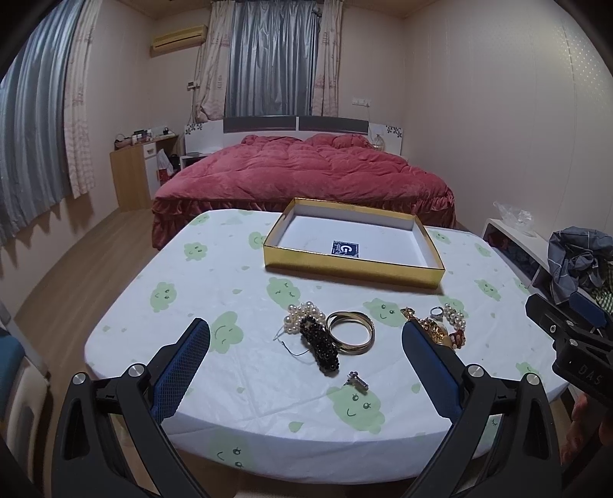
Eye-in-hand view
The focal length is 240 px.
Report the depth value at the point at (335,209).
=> About 22.5 in.
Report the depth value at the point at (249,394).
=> About 8.1 in.
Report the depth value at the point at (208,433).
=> About 6.4 in.
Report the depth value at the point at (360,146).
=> About 94.5 in.
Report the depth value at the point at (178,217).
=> About 44.4 in.
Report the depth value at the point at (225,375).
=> About 8.7 in.
